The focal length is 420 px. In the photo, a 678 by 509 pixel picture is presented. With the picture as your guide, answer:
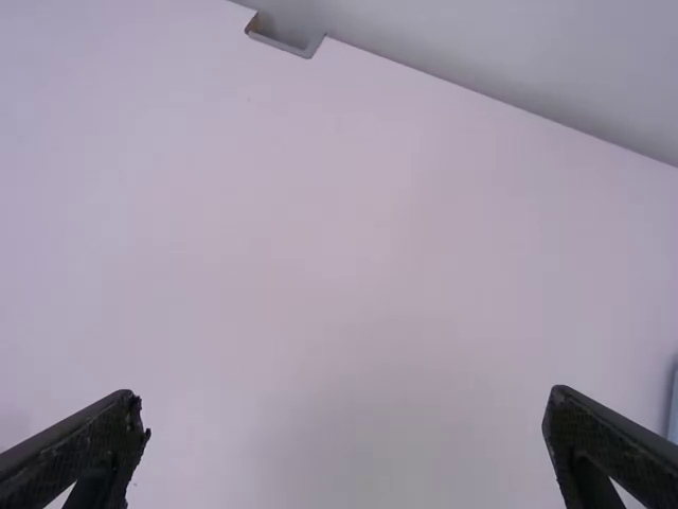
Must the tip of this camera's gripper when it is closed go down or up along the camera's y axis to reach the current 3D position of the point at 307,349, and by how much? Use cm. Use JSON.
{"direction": "down", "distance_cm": 2.2}

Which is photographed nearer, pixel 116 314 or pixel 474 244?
pixel 116 314

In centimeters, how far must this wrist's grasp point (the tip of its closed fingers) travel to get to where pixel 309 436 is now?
16.8

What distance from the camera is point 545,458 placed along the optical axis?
24.9 cm

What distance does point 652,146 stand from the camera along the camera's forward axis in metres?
0.35

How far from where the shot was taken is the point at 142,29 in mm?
350

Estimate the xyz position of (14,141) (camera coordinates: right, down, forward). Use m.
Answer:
(-0.241, -0.087, 0.303)

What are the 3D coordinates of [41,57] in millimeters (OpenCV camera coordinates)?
(-241, -162, 332)

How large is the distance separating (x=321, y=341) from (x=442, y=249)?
10.6cm

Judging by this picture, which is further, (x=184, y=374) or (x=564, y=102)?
(x=564, y=102)

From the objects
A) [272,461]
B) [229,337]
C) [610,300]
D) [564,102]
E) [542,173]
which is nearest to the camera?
[272,461]

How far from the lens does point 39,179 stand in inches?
11.57

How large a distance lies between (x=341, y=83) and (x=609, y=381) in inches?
11.55

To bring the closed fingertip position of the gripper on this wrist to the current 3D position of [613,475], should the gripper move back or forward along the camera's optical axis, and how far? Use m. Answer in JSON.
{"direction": "back", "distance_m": 0.024}

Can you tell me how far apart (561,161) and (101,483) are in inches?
13.93

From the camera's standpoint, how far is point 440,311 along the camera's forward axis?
10.93 inches

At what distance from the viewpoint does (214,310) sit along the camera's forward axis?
0.27 m

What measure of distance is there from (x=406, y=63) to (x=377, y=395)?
0.952 feet

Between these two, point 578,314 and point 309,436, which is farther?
point 578,314

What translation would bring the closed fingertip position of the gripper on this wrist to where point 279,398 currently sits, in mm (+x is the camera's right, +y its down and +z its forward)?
(-38, 49, 157)

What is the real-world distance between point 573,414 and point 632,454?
16mm

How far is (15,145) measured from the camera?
0.991 feet

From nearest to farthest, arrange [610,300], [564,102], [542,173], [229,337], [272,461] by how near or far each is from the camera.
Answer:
[272,461] → [229,337] → [610,300] → [542,173] → [564,102]

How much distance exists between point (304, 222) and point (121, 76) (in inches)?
7.72

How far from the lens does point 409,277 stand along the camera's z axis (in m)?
0.28

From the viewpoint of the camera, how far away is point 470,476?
0.24 metres

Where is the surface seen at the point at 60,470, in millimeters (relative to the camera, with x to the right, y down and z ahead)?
(-47, 36, 69)
